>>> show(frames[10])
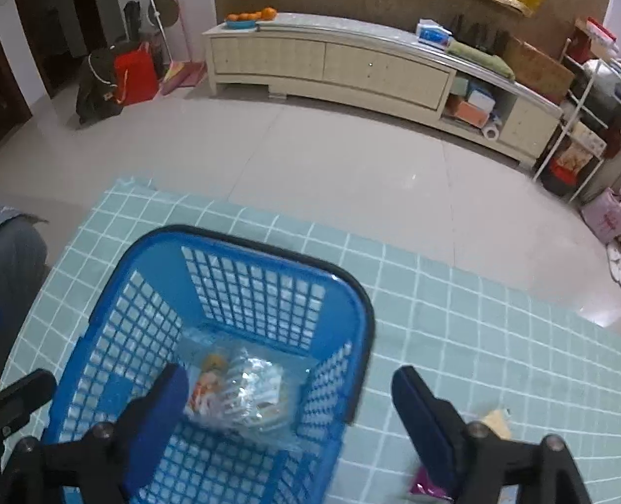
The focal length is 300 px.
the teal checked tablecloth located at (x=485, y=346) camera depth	29.7 cm
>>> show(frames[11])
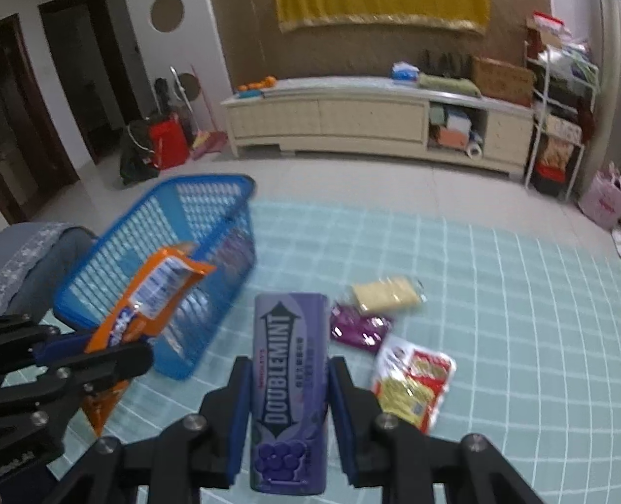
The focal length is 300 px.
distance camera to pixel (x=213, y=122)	199.2 cm
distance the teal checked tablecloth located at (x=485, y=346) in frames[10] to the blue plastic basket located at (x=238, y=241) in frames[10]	29.5 cm
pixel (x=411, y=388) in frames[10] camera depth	9.1 cm
